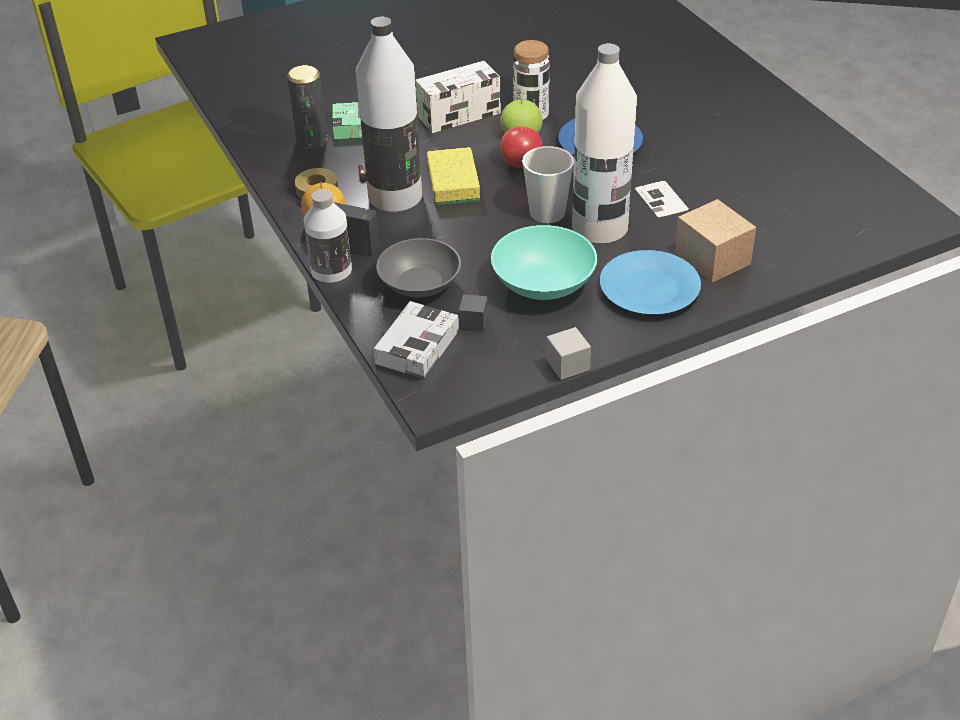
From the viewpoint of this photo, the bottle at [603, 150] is 1.91 metres away.
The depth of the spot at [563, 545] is 1.73 metres.
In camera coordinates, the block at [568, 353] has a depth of 1.78 metres.
